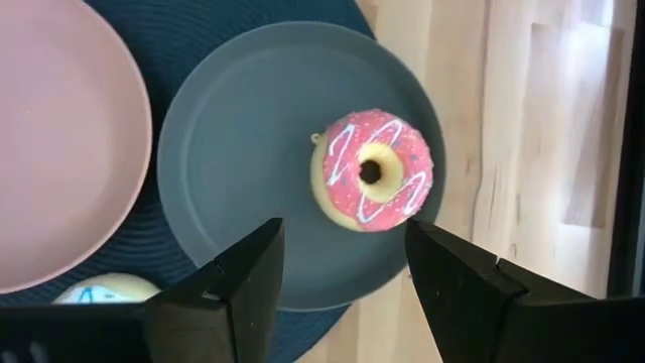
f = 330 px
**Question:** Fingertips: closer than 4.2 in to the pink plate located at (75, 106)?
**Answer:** No.

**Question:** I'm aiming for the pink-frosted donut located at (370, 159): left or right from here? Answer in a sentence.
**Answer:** To grasp the pink-frosted donut located at (370, 159), the jaws have to slide right.

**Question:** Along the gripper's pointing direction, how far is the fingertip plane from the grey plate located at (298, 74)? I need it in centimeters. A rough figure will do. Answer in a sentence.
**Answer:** The along-axis distance from the fingertips to the grey plate located at (298, 74) works out to 15 cm.

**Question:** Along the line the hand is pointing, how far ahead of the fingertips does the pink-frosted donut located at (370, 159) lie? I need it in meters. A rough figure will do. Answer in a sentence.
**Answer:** Moving straight along its axis, the tool tip reaches the level of the pink-frosted donut located at (370, 159) after 0.12 m.

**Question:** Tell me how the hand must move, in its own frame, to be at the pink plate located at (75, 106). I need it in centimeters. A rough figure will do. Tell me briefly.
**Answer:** You'd move 18 cm left, 3 cm up and 13 cm forward.

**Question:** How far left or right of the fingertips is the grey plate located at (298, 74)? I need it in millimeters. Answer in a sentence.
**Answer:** The side-to-side move that centers the gripper on the grey plate located at (298, 74) is 27 mm left.

